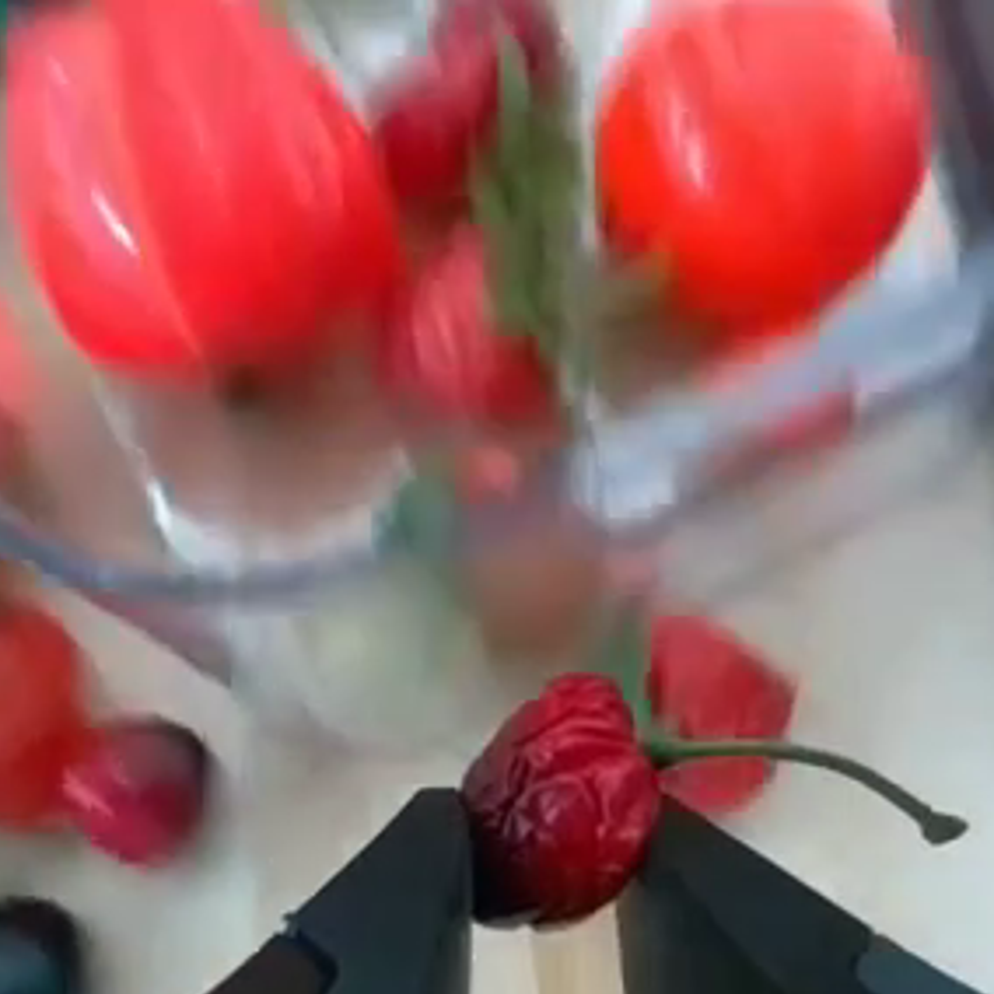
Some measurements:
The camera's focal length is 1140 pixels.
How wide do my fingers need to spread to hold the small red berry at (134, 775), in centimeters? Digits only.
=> 2.1
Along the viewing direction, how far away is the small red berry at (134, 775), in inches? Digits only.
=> 6.7
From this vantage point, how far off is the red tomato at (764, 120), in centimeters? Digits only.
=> 17.3
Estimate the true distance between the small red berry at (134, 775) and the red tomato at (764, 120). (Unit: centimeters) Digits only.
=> 13.9
